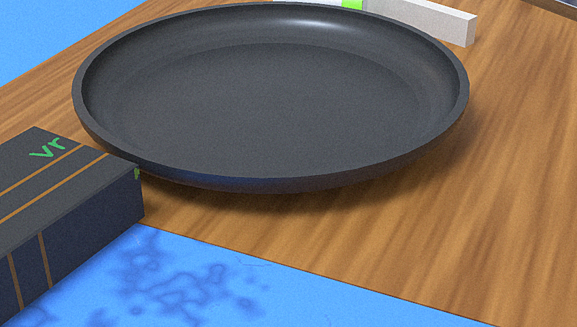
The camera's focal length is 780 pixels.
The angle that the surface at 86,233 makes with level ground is 90°.
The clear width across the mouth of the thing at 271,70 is 16.6 cm.
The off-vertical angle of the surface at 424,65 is 52°.
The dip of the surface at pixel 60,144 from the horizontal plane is 0°.
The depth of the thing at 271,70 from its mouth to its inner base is 1.6 cm.
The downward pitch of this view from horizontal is 32°.
